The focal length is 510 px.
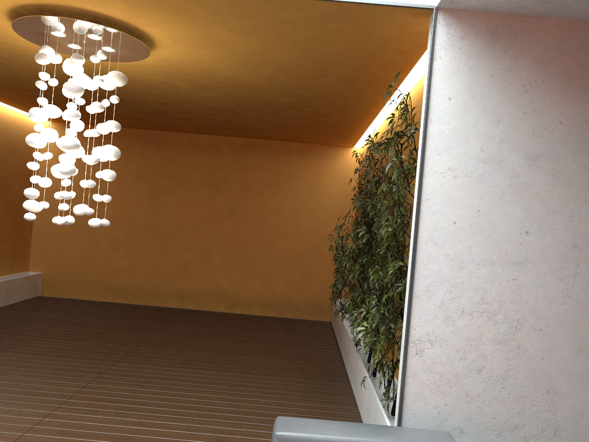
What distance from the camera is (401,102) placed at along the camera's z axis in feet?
11.2

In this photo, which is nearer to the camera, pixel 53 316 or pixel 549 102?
pixel 549 102

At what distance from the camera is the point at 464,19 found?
3.01m

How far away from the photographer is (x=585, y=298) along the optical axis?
300 cm

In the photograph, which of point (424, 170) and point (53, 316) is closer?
point (424, 170)

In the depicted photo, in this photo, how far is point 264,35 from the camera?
3713mm

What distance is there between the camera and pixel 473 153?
9.87ft

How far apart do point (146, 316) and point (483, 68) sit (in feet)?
20.8

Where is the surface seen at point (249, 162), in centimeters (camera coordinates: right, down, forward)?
(-77, -100, 874)

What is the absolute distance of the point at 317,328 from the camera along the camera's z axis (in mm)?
8020

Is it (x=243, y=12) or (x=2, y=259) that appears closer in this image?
(x=243, y=12)

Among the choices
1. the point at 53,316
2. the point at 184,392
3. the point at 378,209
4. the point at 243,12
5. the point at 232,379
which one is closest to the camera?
the point at 243,12

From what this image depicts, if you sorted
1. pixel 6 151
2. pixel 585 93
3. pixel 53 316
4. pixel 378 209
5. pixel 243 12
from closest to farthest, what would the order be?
pixel 585 93
pixel 243 12
pixel 378 209
pixel 53 316
pixel 6 151

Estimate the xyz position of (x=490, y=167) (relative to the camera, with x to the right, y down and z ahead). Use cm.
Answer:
(115, -31, 301)

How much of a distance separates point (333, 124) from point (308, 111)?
0.71 m

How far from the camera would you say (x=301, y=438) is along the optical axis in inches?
96.3

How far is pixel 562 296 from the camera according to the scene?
301 cm

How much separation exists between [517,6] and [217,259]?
6660 mm

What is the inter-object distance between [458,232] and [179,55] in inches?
111

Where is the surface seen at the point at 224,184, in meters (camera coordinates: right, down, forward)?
(-1.20, -0.63, 8.74)

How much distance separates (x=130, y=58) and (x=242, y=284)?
5049 mm

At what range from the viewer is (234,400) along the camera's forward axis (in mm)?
4608

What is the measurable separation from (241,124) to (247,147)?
1329 mm
